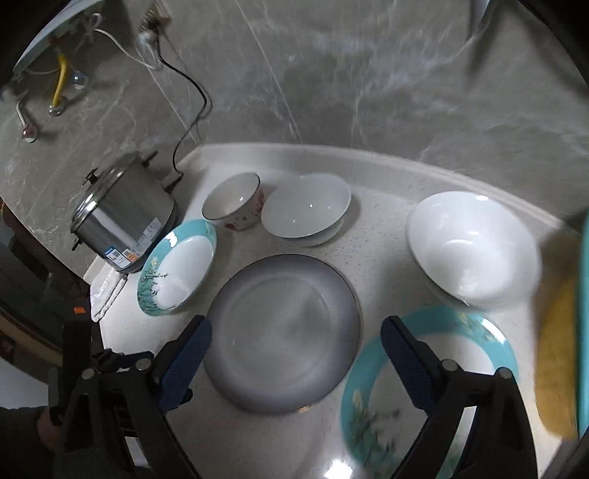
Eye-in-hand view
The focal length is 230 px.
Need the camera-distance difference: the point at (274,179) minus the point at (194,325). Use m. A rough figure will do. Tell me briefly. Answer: Around 0.35 m deeper.
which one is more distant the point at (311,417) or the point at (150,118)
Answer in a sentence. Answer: The point at (150,118), it's more distant.
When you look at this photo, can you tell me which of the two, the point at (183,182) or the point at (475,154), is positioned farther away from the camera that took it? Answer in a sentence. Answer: It's the point at (183,182).
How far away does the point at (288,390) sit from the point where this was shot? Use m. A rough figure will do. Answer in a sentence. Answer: The depth is 0.20 m.
